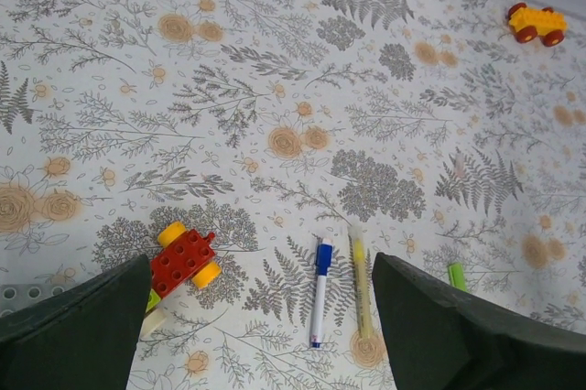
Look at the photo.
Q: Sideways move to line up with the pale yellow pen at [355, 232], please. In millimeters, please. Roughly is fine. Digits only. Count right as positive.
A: +101
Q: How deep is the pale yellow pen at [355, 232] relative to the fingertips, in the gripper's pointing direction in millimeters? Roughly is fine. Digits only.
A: 186
